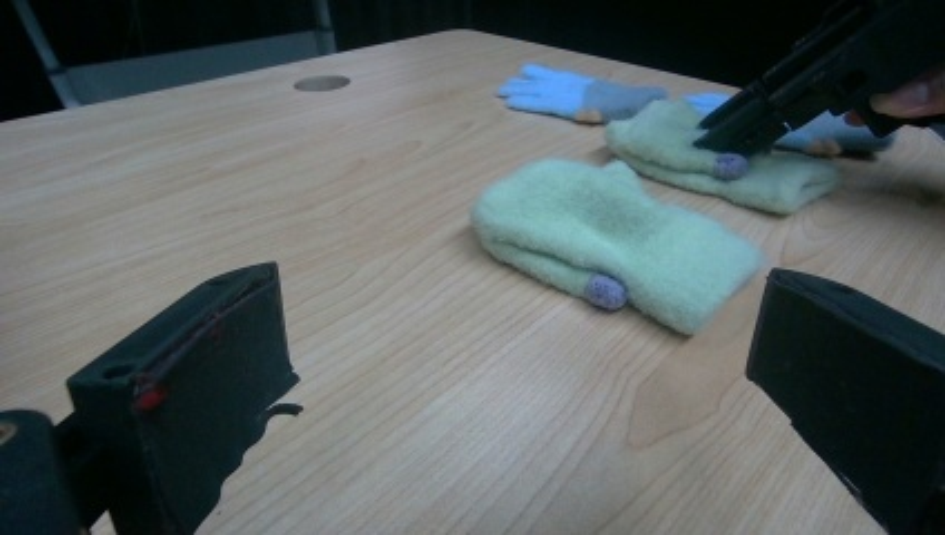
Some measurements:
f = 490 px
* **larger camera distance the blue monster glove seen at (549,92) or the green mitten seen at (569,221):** the blue monster glove
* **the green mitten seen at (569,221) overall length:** 105 millimetres
